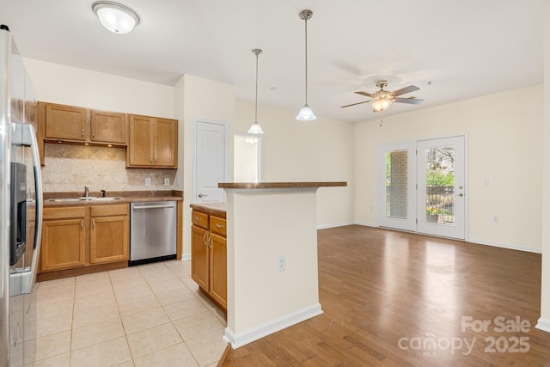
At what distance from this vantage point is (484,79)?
4211 millimetres

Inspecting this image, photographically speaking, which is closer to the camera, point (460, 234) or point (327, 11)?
point (327, 11)

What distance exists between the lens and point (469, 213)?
523 centimetres

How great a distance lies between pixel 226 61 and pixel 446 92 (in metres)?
3.84

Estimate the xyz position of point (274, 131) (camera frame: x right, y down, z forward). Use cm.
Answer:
(-1, -111, 591)

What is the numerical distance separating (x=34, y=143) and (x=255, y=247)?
1.42m

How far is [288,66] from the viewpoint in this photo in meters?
3.80

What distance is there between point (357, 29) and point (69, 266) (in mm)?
4220

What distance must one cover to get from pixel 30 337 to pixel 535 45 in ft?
17.3

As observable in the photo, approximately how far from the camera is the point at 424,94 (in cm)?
495

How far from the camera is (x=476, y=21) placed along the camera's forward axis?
8.87 ft

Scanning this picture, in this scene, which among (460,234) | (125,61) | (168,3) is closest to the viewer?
(168,3)

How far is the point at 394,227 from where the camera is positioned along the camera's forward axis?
6473 millimetres

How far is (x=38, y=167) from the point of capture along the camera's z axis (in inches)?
58.3

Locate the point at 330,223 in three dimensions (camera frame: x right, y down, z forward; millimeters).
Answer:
(1390, 991, 6871)

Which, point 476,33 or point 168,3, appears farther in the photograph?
point 476,33

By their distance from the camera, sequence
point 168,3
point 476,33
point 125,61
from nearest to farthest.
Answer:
point 168,3 → point 476,33 → point 125,61

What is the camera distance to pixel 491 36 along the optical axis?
9.78 ft

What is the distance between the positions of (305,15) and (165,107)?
283 cm

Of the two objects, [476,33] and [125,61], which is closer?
[476,33]

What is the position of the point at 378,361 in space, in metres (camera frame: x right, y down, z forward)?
(0.66, 1.14, 1.75)

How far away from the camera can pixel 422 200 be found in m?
5.91

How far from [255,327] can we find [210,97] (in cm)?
346
